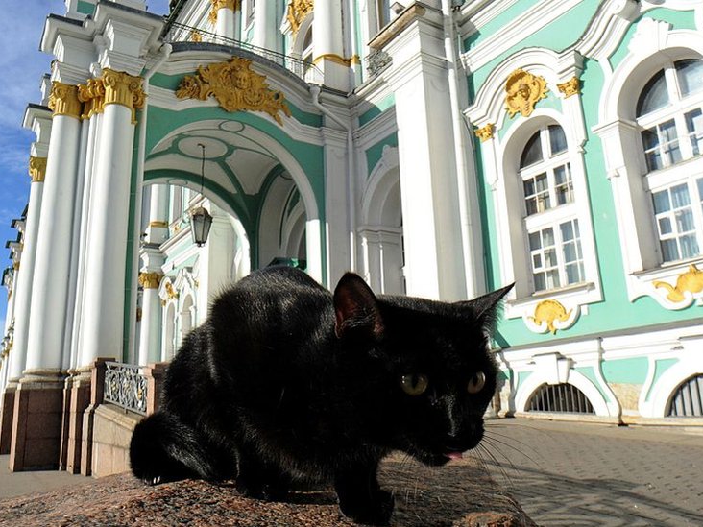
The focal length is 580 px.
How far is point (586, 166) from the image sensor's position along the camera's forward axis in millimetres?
8389

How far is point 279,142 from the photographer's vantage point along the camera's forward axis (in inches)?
464

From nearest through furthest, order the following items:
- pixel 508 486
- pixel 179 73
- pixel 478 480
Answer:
pixel 478 480 < pixel 508 486 < pixel 179 73

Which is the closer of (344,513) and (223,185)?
(344,513)

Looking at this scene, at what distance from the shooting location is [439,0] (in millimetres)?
10669

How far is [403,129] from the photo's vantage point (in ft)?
34.0

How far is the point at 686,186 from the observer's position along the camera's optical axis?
7481 mm

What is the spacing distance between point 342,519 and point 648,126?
320 inches

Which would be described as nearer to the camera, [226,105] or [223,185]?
[226,105]

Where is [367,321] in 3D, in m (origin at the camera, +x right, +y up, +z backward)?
(0.03, -0.12, -1.25)

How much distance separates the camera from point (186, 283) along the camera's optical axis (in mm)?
18515

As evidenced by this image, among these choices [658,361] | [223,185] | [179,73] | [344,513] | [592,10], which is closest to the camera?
[344,513]

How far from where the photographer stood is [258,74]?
11399 mm

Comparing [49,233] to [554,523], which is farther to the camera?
[49,233]

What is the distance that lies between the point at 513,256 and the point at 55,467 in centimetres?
778

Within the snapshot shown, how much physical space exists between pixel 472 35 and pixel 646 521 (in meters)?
9.34

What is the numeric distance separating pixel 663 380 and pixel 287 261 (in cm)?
841

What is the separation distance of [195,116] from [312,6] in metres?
6.45

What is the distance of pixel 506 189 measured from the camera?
31.1 feet

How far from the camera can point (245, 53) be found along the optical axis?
11.1 meters

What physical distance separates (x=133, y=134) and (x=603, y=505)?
894 cm

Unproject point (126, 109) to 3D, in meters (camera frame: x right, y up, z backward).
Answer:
(-3.71, 2.53, -9.34)

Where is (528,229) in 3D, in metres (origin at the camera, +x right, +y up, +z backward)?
(2.84, 0.54, -9.35)
